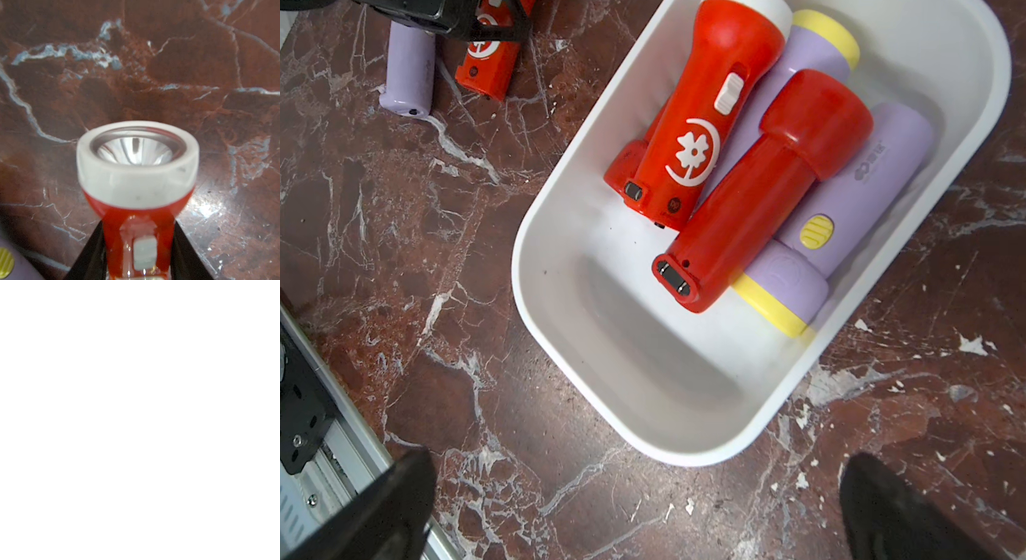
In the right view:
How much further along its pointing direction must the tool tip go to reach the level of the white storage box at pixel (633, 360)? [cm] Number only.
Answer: 14.2
